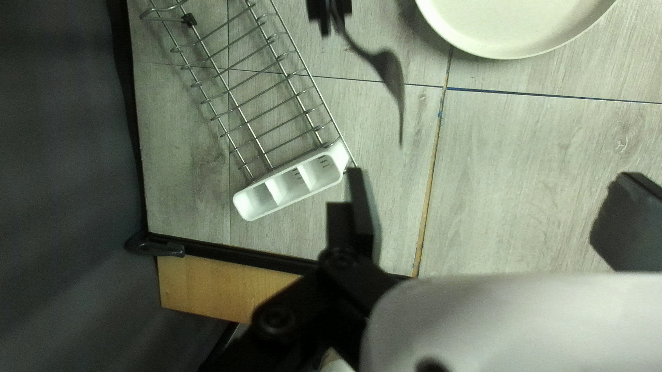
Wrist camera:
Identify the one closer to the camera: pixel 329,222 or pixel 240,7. pixel 329,222
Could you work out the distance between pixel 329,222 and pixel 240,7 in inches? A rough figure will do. 21
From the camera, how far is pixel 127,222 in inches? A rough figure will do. 27
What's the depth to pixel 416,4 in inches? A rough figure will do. 21
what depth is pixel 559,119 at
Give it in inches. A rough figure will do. 21
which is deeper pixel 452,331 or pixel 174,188 pixel 174,188
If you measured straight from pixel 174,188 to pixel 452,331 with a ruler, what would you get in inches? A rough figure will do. 26
